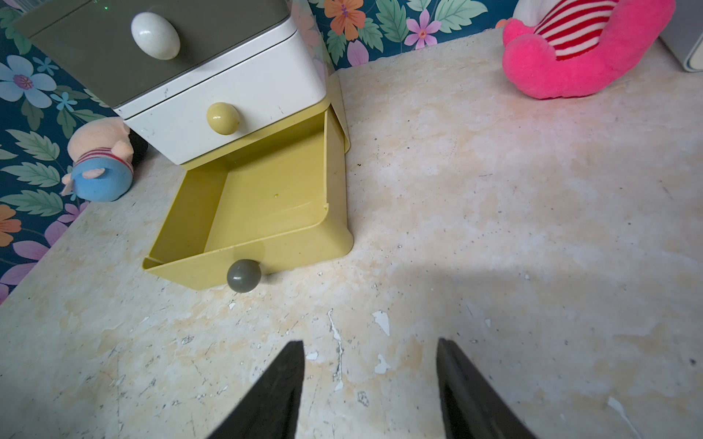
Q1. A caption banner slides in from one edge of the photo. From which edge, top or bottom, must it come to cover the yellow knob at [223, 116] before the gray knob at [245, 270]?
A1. top

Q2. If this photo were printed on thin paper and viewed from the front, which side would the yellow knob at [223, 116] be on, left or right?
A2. left

